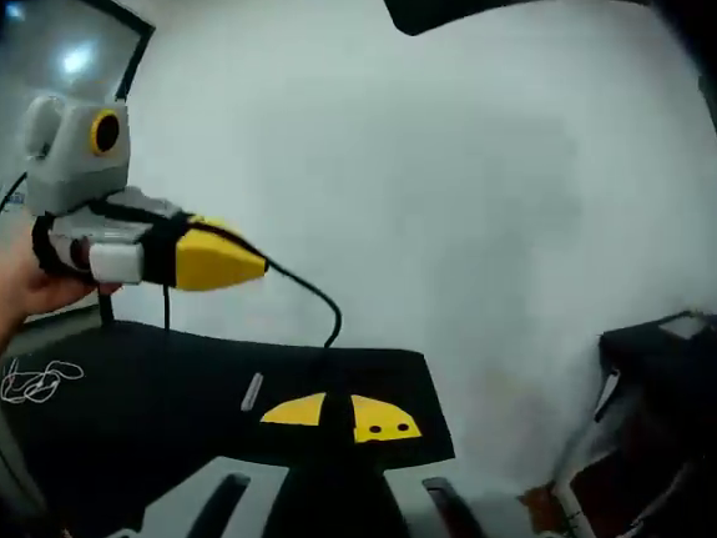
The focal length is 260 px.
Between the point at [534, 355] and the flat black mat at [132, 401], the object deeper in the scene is the point at [534, 355].
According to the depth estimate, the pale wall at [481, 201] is 62.5cm from the camera.
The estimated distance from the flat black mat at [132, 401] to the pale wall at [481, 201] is 92.3cm.
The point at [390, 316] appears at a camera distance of 67.8cm.
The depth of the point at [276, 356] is 62.4cm.
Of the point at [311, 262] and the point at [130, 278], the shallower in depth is the point at [130, 278].
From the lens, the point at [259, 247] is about 68.8cm away.
